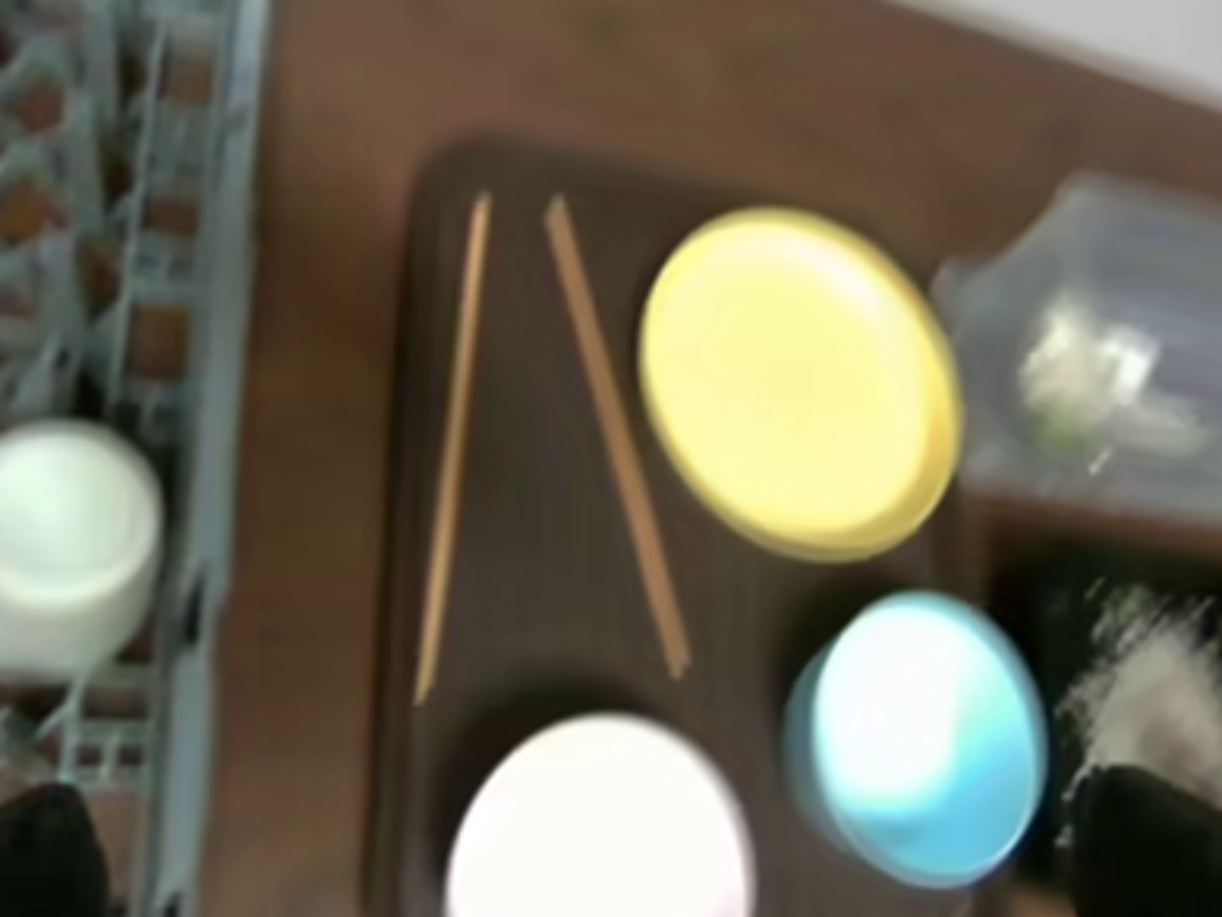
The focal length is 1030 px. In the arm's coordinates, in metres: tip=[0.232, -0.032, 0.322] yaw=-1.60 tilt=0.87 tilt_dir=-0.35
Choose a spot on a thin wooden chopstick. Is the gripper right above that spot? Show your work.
Thin wooden chopstick: pixel (622, 455)
Going straight down, the gripper lands at: (251, 841)
Error right in the image ≈ 0.151 m
Error up in the image ≈ 0.176 m
Image right, in the arm's axes = (cos(yaw), sin(yaw)) = (cos(-1.60), sin(-1.60)) = (-0.029, -1.000)
Image up, in the arm's axes = (-sin(yaw), cos(yaw)) = (1.000, -0.029)
Move = error right * image right + error up * image up = 0.151 * (-0.029, -1.000) + 0.176 * (1.000, -0.029) = (0.172, -0.156) m
New position = tip + move = (0.232, -0.032) + (0.172, -0.156) = (0.404, -0.188) m
Distance to move = sqrt(0.172^2 + (-0.156)^2) = 0.232 m
Lined up (within 0.02 m)? 0.232 >= 0.02, so no
